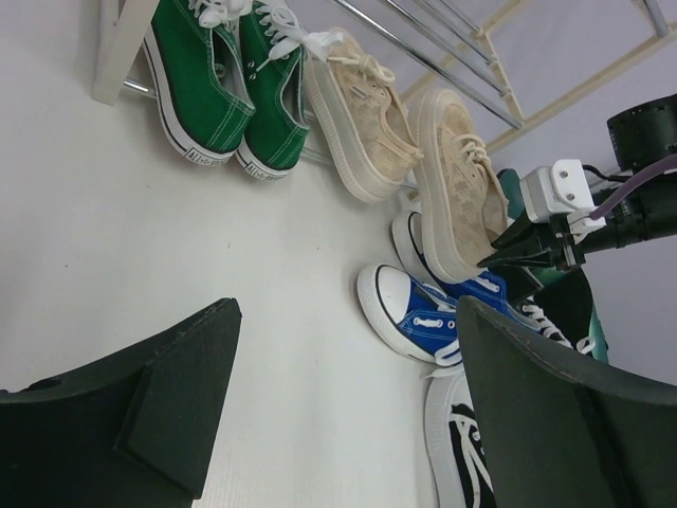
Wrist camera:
am i right that pixel (x=443, y=237) is further from camera than pixel (x=339, y=455)
yes

depth of pixel (x=260, y=26)
Give it in centimetres. Leave out the unit.
38.3

Using depth, how far is pixel (x=260, y=26) from pixel (x=273, y=313)? Give it in centimetres. Leave out the unit.
26.9

Range to pixel (x=202, y=134)? Give it in centimetres. Leave out the unit.
34.2

Which is the more distant of pixel (x=46, y=198) and pixel (x=383, y=108)?
pixel (x=383, y=108)

